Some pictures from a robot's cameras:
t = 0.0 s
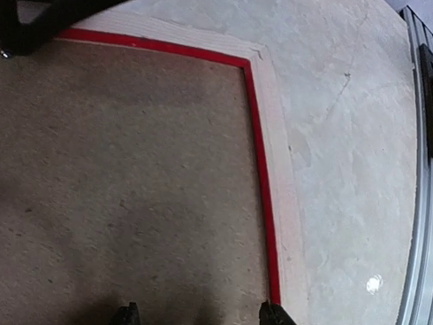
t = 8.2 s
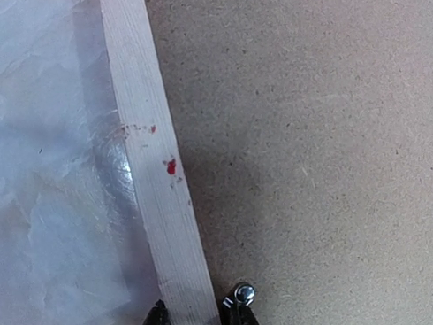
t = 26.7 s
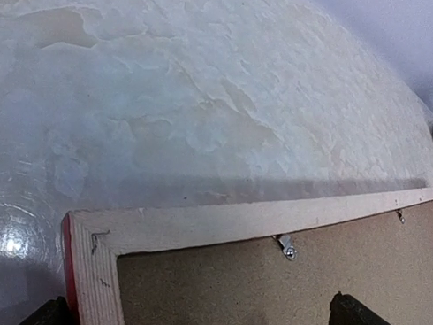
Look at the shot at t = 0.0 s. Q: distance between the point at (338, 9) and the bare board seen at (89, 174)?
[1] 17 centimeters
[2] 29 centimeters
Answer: [2] 29 centimeters
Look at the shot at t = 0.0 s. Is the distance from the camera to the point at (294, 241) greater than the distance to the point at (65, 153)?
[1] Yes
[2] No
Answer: [1] Yes
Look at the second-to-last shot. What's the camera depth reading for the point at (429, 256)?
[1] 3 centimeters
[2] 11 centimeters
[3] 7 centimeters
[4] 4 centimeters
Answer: [2] 11 centimeters
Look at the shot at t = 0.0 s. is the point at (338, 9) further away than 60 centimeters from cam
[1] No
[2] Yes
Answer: [1] No
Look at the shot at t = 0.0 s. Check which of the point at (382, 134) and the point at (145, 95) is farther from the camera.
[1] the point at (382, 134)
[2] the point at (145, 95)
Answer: [1] the point at (382, 134)
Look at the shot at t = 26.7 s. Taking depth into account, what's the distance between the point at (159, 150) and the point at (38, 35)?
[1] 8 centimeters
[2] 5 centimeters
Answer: [1] 8 centimeters
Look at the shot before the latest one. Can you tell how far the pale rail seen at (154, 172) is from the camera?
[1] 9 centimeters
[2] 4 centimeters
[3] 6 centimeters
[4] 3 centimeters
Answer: [1] 9 centimeters
